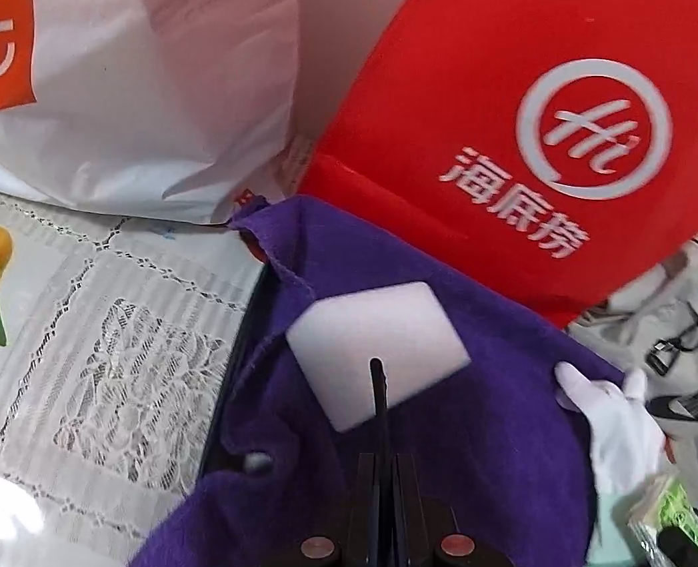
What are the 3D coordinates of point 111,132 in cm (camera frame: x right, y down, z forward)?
(-9.8, -6.7, 14.2)

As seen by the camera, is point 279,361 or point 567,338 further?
point 567,338

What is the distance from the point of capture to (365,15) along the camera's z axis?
23.1 cm

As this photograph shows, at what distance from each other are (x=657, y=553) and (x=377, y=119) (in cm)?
31.6

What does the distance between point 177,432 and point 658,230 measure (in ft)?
0.954

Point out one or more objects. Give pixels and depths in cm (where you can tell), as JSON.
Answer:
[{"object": "red paper bag", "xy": [556, 99], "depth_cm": 17.0}, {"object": "white sponge block", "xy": [429, 332], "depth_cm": 19.8}, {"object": "fruit-print tablecloth", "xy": [23, 366]}, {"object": "green tissue pack", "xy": [673, 512], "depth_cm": 16.8}, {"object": "purple towel", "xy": [476, 452], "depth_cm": 21.5}, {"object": "white plastic shopping bag", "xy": [109, 46]}]

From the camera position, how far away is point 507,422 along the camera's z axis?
241mm

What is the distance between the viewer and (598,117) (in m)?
0.168

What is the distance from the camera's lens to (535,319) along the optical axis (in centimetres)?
26.3

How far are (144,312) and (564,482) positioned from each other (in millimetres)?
286

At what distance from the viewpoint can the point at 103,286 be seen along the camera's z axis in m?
0.177

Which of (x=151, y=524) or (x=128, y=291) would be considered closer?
(x=151, y=524)

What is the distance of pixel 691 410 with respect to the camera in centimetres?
30.1

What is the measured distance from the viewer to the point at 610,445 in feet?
0.742

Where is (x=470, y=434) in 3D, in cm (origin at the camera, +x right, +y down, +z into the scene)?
(7.1, 8.7, 22.1)

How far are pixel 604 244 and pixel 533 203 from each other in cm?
5.8

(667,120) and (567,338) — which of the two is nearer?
(667,120)

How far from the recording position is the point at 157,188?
0.178 meters
